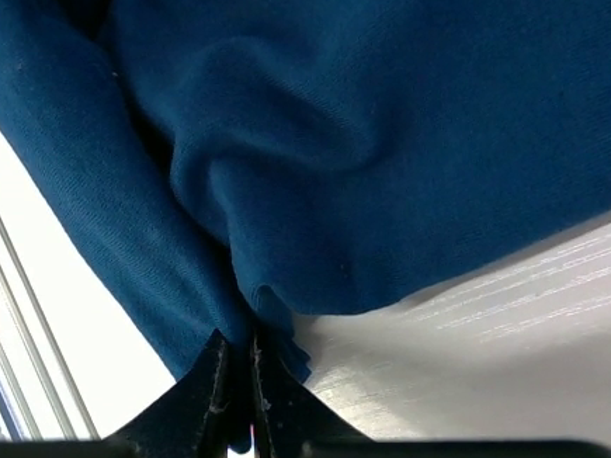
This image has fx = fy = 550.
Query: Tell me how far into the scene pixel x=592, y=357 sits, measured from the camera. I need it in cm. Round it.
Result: It's roughly 11 cm from the lens.
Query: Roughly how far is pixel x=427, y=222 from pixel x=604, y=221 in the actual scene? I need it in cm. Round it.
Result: 3 cm
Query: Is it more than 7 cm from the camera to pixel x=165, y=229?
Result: Yes
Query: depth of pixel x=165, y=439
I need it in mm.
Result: The depth is 77 mm.
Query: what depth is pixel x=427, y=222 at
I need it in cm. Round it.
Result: I'd estimate 12 cm.
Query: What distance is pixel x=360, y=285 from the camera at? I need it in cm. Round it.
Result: I'd say 13 cm.
